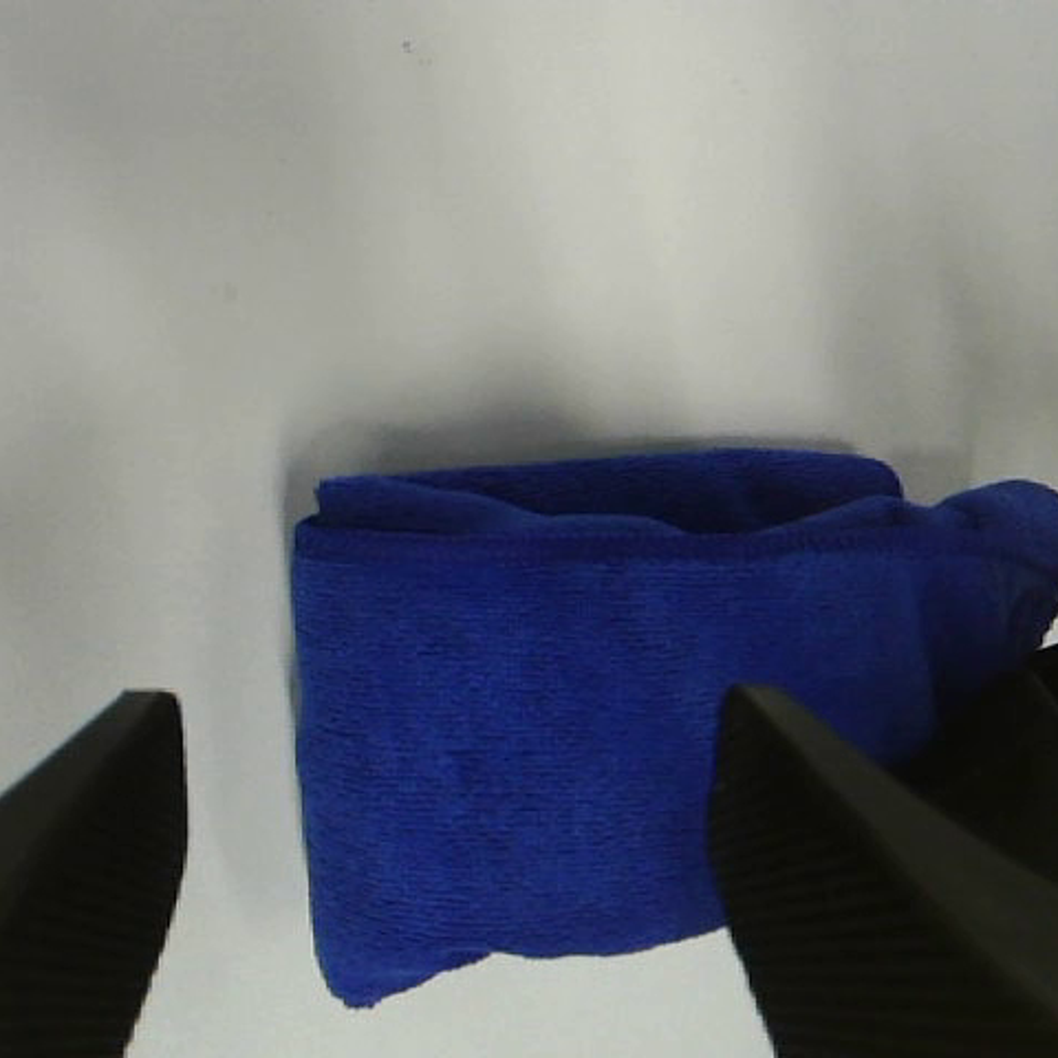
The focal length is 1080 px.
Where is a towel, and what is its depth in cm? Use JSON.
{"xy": [523, 638], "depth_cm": 21.2}
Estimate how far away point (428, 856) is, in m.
0.212
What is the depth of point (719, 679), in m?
0.222
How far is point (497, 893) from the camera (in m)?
0.212
